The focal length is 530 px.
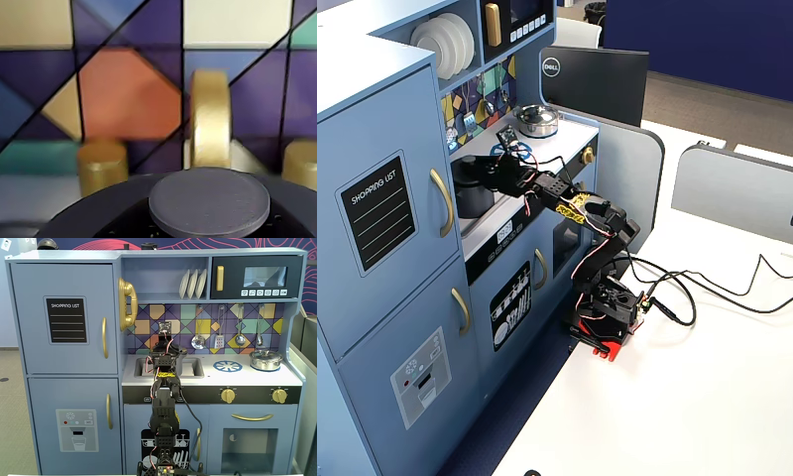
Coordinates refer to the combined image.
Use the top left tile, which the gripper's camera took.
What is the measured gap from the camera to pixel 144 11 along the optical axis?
286 mm

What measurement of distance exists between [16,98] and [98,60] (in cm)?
5.8

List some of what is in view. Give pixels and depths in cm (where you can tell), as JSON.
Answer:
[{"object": "round knob", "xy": [209, 201]}, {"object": "lid", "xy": [83, 232]}, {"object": "gold faucet", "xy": [209, 120], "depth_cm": 22.9}]

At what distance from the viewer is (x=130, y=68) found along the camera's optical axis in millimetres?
302

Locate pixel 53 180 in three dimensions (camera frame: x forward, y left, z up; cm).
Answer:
(34.3, 6.8, -4.0)

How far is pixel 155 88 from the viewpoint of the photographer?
307 mm

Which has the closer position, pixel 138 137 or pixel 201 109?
pixel 201 109

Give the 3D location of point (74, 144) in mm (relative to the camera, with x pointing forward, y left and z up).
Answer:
(330, 52, -16)

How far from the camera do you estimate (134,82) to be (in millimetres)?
306

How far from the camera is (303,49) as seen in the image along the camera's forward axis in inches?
11.42

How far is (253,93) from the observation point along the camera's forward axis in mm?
305

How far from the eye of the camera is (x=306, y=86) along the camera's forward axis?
0.985ft

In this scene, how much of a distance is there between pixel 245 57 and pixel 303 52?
1.31 inches

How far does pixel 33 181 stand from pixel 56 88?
0.07 m

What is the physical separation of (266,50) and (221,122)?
8.1 cm

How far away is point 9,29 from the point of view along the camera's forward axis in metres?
0.30
